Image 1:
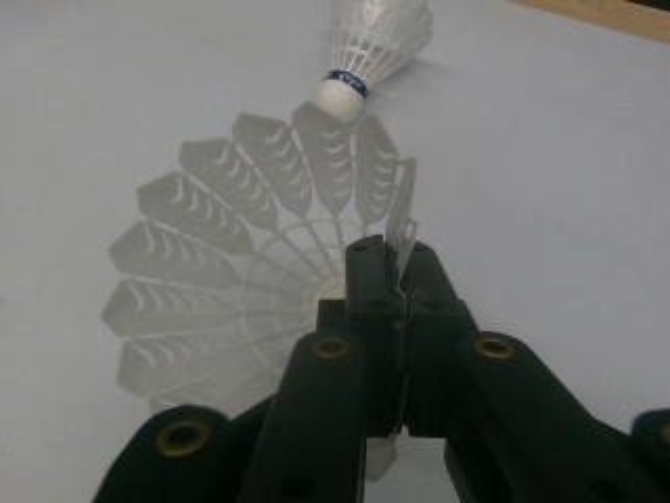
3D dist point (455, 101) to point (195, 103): 0.155 m
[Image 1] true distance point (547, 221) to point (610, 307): 0.051 m
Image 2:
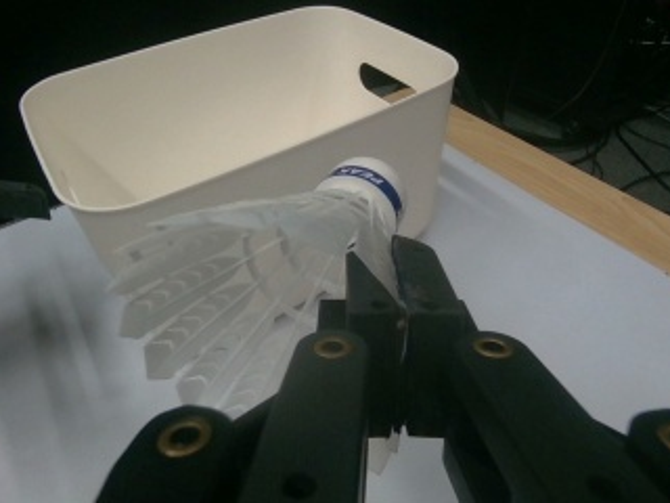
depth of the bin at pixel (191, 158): 0.408 m
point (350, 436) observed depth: 0.054 m
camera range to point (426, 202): 0.355 m
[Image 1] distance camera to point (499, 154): 0.257 m
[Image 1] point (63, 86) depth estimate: 0.262 m
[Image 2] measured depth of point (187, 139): 0.395 m
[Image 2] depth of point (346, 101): 0.428 m
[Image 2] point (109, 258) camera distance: 0.235 m
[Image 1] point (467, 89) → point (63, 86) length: 0.241 m
